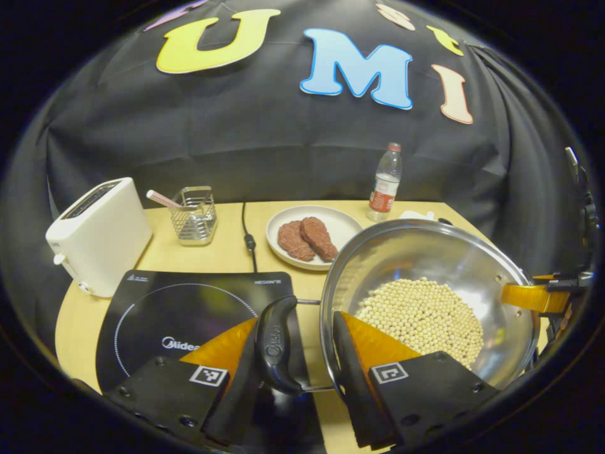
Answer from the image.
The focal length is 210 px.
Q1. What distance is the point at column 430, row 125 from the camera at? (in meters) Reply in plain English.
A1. The depth of the point at column 430, row 125 is 0.499 m.

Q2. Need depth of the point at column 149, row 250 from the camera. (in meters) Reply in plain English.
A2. Looking through the camera, the point at column 149, row 250 is about 0.355 m away.

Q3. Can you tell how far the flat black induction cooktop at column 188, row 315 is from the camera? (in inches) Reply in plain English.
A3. The flat black induction cooktop at column 188, row 315 sits 7.9 in from the camera.

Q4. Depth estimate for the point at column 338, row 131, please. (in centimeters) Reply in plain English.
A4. The range from the camera to the point at column 338, row 131 is 49.0 cm.

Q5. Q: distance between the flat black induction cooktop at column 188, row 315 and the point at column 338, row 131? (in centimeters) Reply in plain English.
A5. Between the flat black induction cooktop at column 188, row 315 and the point at column 338, row 131, the distance is 56.6 cm.

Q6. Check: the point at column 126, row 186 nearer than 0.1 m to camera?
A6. No.

